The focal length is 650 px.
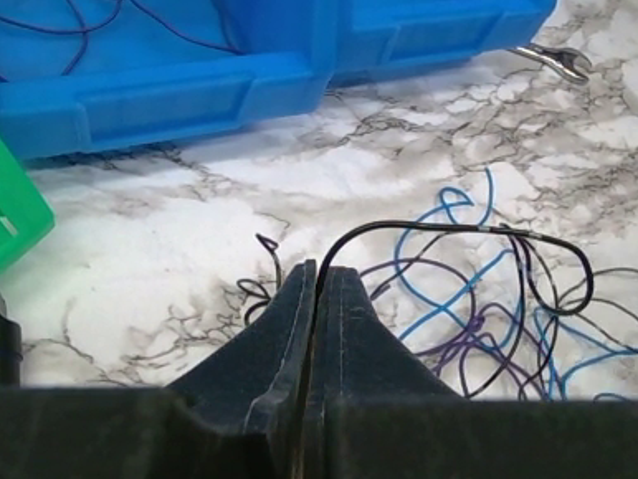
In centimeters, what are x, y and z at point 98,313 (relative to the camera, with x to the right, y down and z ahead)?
(-8.9, 2.9, 26.9)

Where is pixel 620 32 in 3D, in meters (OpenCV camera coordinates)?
(0.236, -0.162, 0.483)

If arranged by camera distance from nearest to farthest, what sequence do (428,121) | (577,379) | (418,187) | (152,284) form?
(152,284) → (577,379) → (418,187) → (428,121)

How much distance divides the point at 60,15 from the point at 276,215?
15.1cm

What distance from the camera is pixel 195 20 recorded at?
1.152 ft

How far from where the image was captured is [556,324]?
1.090ft

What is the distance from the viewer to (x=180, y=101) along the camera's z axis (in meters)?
0.274

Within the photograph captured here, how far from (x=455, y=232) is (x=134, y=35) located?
0.646ft

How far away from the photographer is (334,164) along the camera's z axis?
1.113ft

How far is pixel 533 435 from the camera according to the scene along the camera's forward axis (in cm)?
3.2

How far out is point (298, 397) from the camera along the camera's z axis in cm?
8.0

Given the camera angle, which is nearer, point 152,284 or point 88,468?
point 88,468

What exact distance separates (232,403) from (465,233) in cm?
28.3

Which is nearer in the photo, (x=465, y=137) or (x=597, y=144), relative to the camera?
(x=465, y=137)

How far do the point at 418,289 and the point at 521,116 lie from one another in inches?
6.06

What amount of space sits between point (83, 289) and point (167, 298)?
34 mm

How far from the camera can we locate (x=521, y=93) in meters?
0.412

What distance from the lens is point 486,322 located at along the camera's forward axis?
0.320 meters

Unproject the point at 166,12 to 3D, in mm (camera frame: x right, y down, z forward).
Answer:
(-83, -123, 348)

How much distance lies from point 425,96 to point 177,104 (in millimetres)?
167

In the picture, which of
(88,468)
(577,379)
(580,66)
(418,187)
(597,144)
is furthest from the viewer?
(580,66)

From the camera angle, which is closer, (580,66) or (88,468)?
(88,468)

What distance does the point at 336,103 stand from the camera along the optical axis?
36.0 cm
